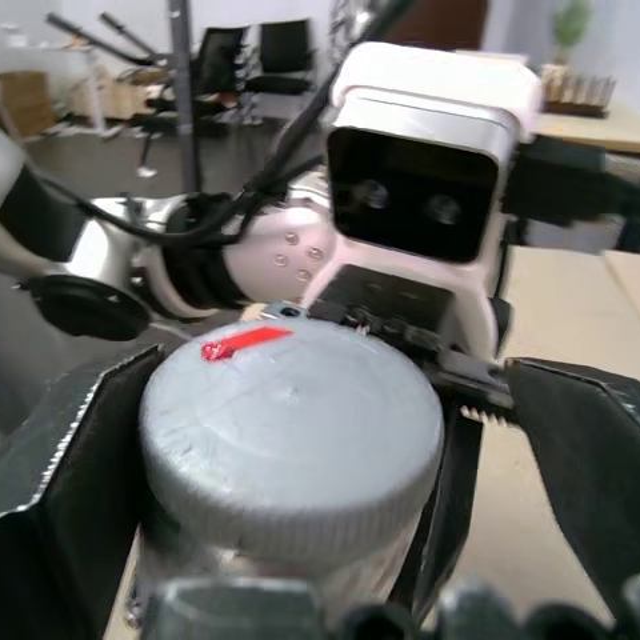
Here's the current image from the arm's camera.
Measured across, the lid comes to 45 mm.
